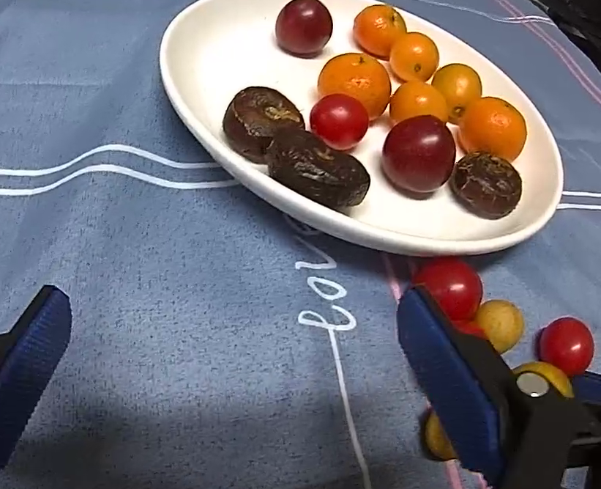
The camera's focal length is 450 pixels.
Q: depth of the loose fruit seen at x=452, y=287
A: around 7.1 in
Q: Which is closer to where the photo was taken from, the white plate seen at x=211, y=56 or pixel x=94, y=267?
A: pixel x=94, y=267
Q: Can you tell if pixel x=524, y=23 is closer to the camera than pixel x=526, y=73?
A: nope
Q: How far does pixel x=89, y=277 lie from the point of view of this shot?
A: around 6.3 in
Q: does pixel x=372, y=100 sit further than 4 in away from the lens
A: yep
